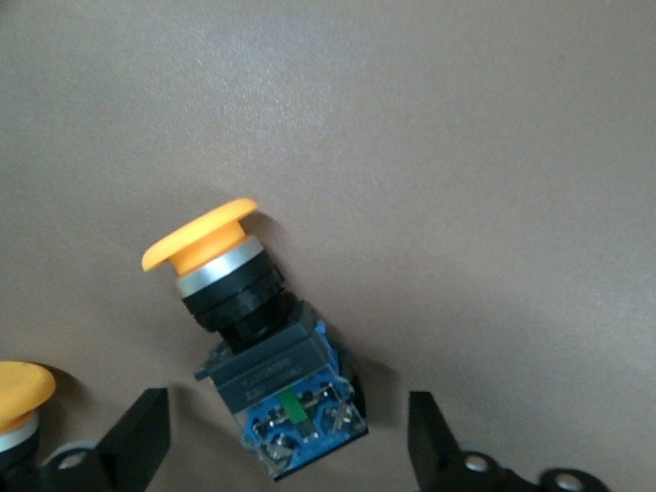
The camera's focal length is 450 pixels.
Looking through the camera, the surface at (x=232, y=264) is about 124 millimeters away.
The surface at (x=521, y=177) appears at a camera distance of 152 millimeters.
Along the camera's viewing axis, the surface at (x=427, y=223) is 153 millimeters out.
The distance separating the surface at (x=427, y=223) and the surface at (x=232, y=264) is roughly 69 millimeters.
